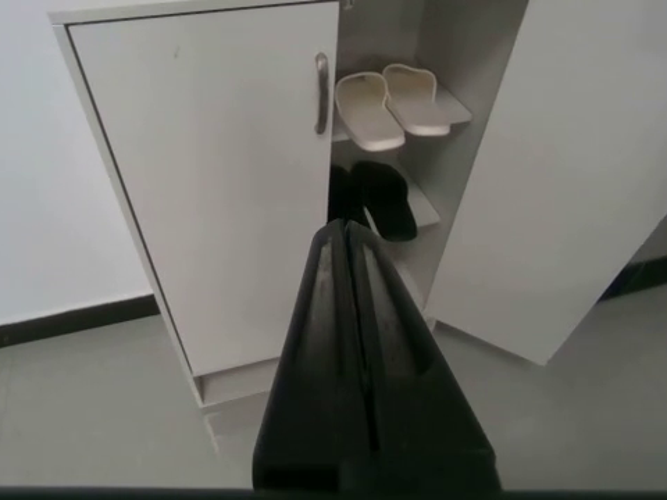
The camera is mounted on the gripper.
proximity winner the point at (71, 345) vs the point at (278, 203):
The point at (278, 203)
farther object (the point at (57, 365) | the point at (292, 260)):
The point at (57, 365)
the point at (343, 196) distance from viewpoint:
80.1 cm
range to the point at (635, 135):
53.9 cm
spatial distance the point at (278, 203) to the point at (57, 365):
69.4 cm
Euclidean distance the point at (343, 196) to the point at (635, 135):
41.9 cm
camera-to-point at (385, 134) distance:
57.9 cm
